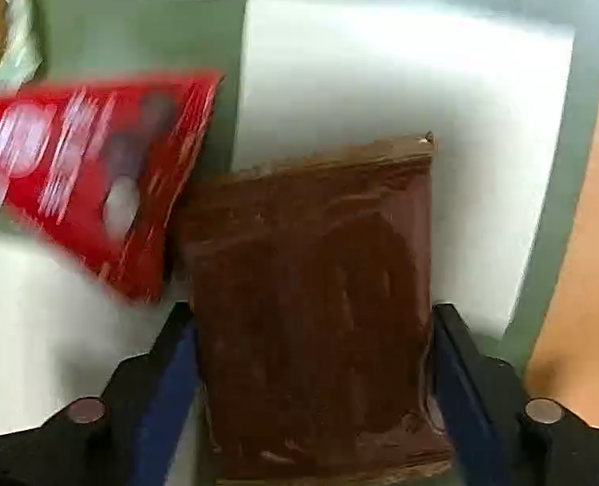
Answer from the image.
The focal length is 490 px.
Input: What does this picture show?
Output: A gripper's two dark fingers are on either side of a shiny brown packet, with a red packet lying to the left over a white and green surface.
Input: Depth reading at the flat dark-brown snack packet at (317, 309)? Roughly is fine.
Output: ~4 in
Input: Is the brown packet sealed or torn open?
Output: It looks sealed
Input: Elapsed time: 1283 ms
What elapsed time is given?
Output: 1283 ms
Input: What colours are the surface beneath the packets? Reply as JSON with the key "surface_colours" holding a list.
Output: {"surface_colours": ["white", "green"]}
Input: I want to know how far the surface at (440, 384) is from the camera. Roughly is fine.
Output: ~4 in
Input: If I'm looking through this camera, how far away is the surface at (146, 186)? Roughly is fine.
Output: ~5 in
